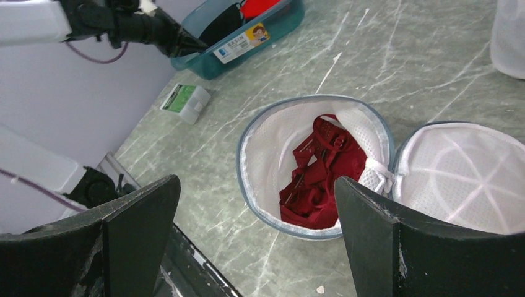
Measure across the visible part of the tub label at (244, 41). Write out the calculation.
True size ~ 12.3 cm
Endpoints: (218, 57), (265, 30)
Size in pixels = sqrt((265 - 218)**2 + (57 - 30)**2) = 54 px
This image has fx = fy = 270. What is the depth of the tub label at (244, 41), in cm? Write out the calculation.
Distance = focal length * true size / size in pixels = 270 * 12.3 / 54 = 61.5 cm
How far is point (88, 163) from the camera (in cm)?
74.5
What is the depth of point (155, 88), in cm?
79.6
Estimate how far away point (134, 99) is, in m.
0.766
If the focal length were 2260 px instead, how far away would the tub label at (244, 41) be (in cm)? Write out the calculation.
Distance = focal length * true size / size in pixels = 2260 * 12.3 / 54 = 514.8 cm
